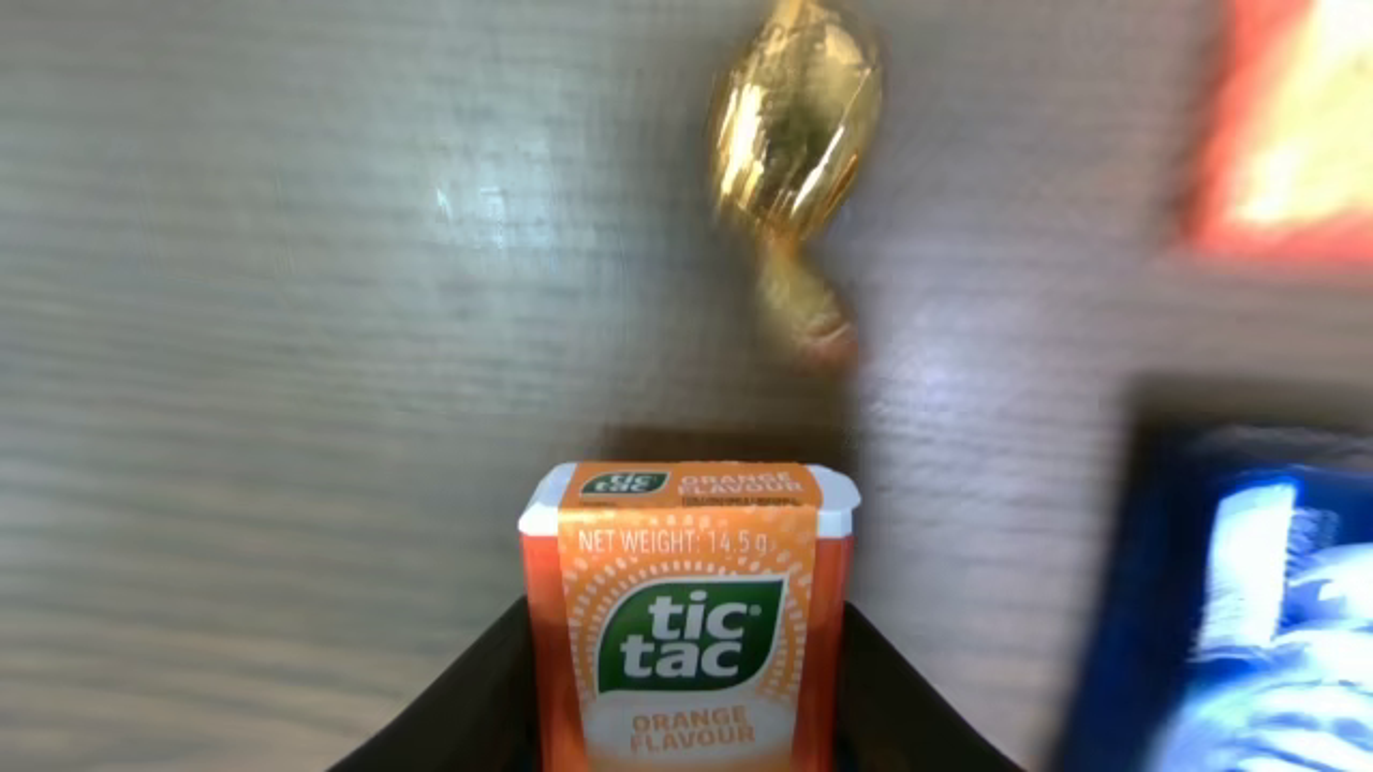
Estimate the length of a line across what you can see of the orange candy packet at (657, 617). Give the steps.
Actual size ≈ 3.4 cm
Endpoints: (533, 617), (839, 617)
Apparent size = 839 - 533 = 306 px
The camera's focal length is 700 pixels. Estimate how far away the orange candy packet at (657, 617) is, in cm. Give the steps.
Depth = focal length * actual size / apparent size = 700 * 3.4 / 306 = 7.8 cm
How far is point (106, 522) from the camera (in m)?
0.119
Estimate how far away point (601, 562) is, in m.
0.074
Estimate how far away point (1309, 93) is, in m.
0.096
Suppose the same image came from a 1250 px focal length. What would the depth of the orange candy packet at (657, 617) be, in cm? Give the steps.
Depth = focal length * actual size / apparent size = 1250 * 3.4 / 306 = 13.9 cm
